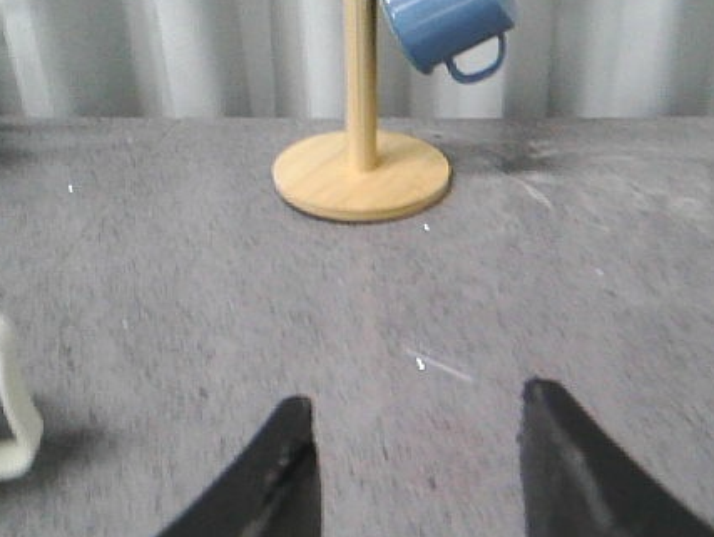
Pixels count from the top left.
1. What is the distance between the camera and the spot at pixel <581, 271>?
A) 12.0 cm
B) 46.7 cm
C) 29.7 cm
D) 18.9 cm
B
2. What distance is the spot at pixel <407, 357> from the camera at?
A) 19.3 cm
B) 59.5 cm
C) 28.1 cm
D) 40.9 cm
D
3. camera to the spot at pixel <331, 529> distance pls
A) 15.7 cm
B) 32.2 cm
B
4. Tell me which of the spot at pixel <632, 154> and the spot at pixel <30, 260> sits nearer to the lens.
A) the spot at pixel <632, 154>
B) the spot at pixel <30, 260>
B
